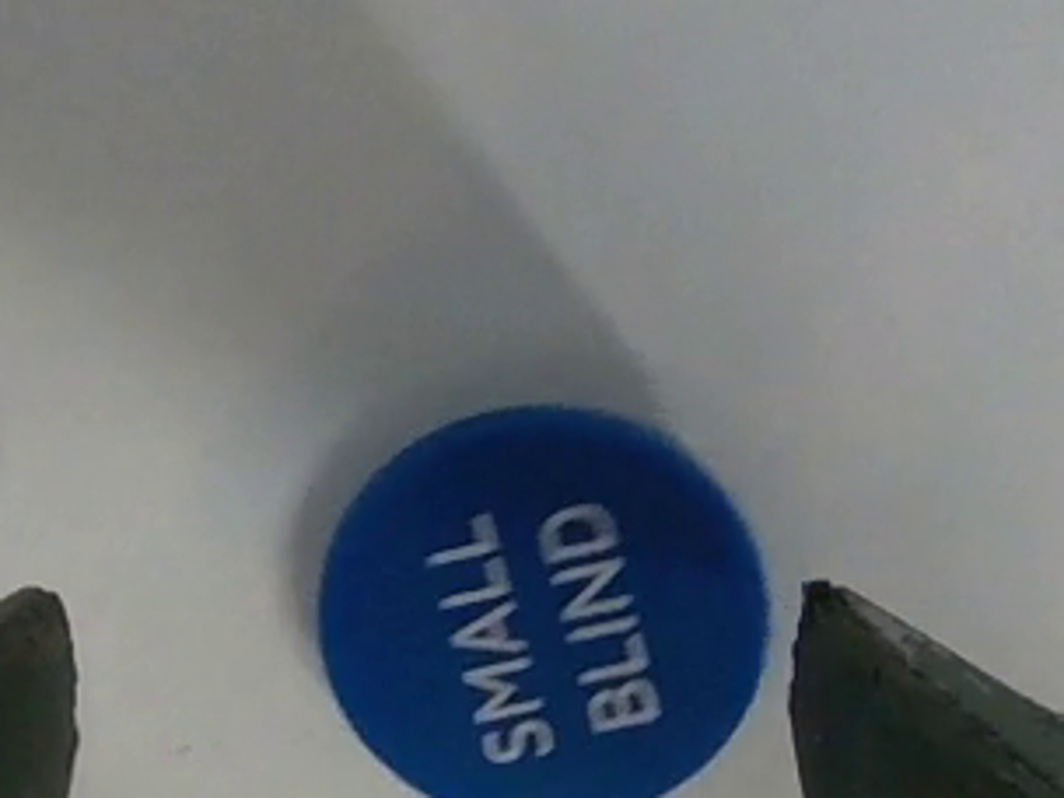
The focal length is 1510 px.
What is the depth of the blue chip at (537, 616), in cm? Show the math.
Physical size: about 4.9 cm
Edges: (320, 616), (768, 616)
Size in the image = 768 - 320 = 448 px
Depth = focal length * physical size / size in the image = 1510 * 4.9 / 448 = 16.5 cm
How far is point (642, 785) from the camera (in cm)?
17.1
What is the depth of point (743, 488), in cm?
16.1
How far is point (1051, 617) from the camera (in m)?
0.17
